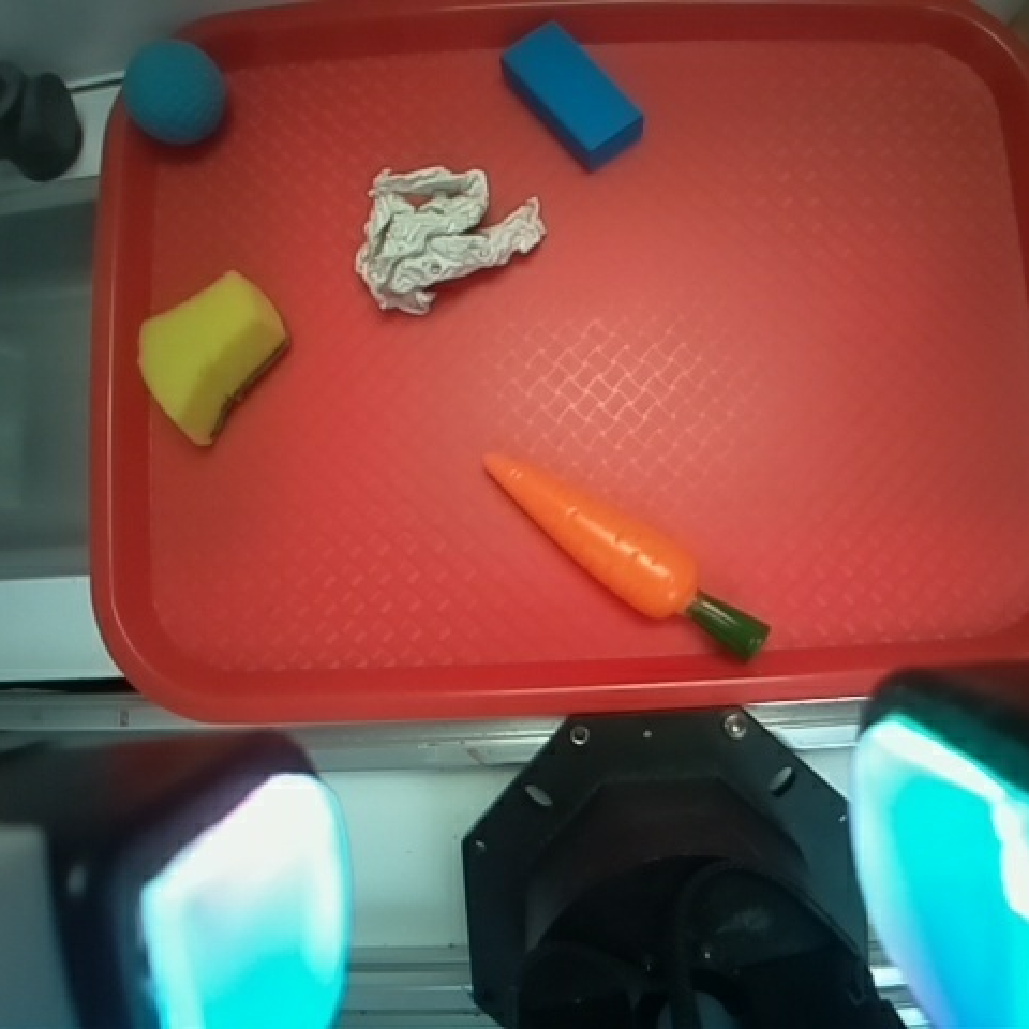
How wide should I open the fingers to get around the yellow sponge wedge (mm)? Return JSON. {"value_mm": 58}
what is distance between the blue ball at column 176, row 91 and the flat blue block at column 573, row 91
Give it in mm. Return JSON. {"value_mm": 162}
